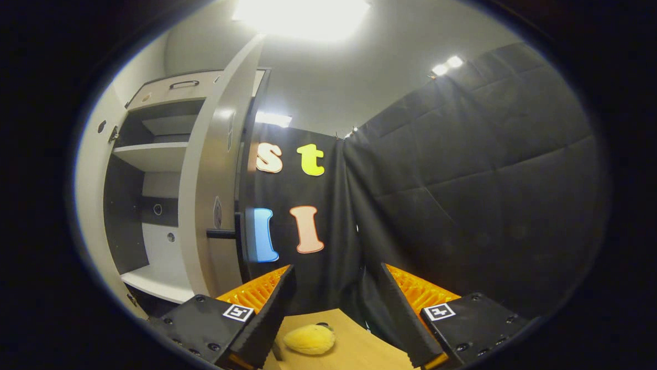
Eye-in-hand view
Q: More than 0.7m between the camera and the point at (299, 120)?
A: Yes
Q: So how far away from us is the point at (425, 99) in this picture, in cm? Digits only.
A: 67.0
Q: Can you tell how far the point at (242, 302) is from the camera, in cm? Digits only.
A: 7.6
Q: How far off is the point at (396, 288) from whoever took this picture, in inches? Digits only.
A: 3.7
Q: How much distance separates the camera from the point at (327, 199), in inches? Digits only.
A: 41.1
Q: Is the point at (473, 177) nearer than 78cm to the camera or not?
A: Yes
